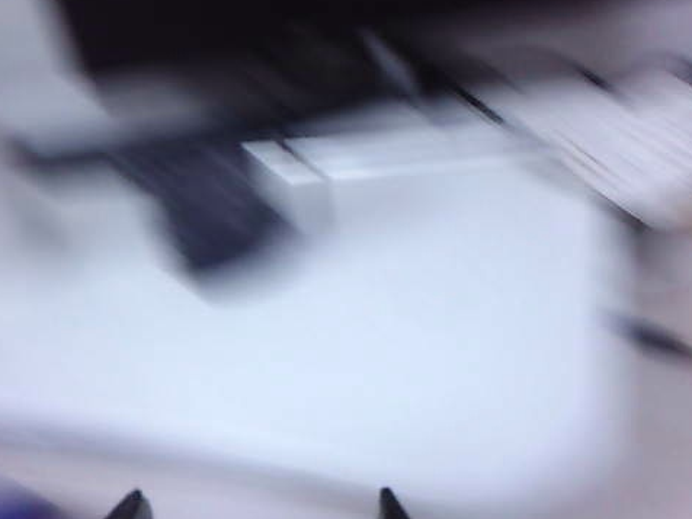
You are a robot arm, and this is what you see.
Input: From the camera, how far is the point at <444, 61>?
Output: 0.610 m
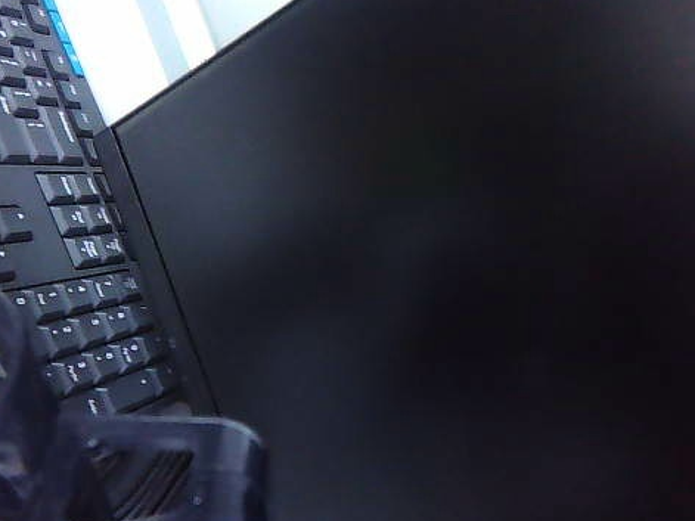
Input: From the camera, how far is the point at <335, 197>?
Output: 0.272 m
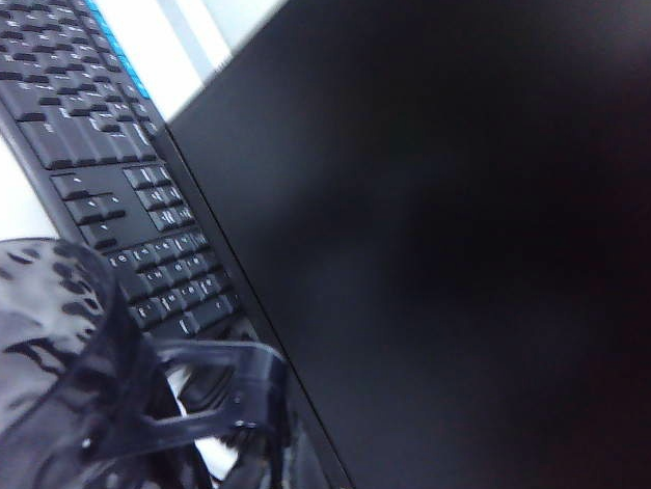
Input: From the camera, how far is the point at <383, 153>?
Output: 0.243 m
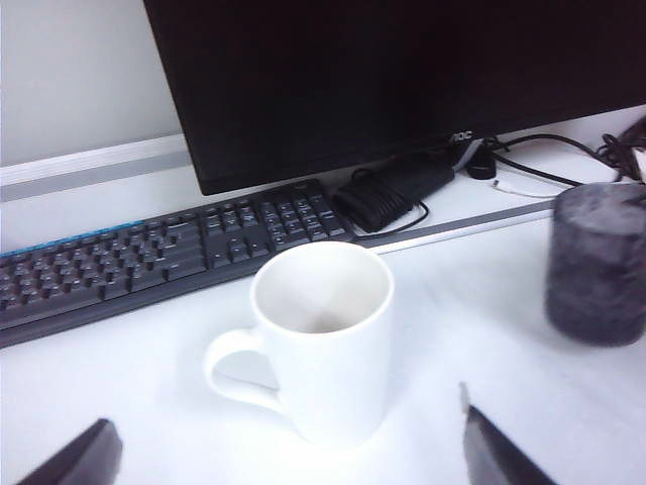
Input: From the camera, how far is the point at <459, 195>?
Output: 0.562 m
